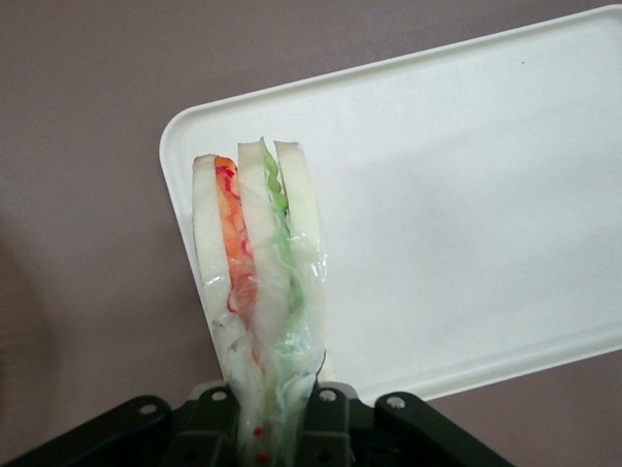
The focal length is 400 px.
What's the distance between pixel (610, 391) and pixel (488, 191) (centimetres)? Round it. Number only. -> 21
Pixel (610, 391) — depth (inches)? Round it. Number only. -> 14
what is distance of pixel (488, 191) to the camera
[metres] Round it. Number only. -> 0.32
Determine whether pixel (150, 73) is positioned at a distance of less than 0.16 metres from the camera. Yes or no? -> no
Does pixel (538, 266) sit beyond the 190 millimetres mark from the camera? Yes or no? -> yes
